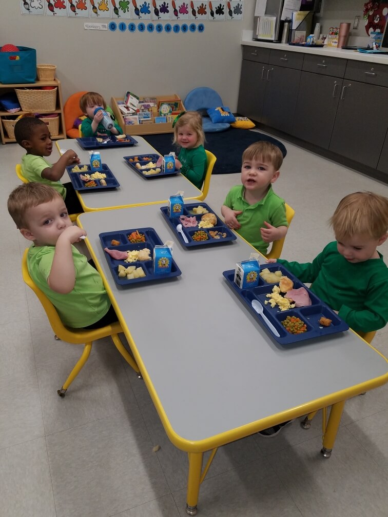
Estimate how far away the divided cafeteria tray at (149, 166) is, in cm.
215.8
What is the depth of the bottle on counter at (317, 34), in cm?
462.5
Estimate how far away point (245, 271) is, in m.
1.178
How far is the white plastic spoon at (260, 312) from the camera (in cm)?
110.1
